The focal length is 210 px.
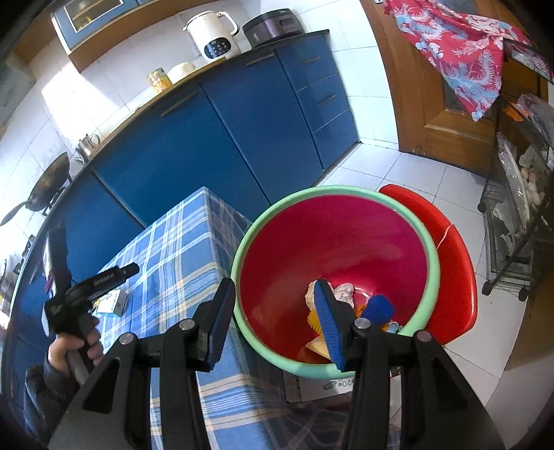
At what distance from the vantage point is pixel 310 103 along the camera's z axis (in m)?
0.905

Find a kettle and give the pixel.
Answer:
[215, 35]

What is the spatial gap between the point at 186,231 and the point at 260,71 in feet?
2.421

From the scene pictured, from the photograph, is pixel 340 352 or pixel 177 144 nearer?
pixel 340 352

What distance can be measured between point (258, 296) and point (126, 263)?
12.89 inches

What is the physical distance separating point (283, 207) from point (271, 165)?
2.172 ft

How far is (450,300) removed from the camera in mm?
198

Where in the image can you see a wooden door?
(443, 104)

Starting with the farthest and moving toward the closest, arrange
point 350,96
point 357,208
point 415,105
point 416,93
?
1. point 350,96
2. point 415,105
3. point 416,93
4. point 357,208

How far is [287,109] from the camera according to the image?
2.784 ft

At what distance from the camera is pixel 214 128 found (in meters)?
0.695

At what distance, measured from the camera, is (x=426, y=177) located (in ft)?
2.831

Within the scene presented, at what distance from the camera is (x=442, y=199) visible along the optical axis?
74.7 centimetres

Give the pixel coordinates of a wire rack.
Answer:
(519, 208)

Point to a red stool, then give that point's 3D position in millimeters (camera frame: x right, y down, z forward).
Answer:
(450,263), at (233, 46, 209)

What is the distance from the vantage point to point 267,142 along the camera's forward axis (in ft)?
2.820

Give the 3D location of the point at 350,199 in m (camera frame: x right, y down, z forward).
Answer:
(0.107, -0.043, 0.289)

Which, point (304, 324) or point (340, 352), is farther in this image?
point (304, 324)

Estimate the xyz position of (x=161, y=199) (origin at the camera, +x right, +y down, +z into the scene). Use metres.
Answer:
(-0.408, -0.106, 0.676)

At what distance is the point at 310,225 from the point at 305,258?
0.073 m

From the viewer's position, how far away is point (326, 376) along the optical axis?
14.4 centimetres
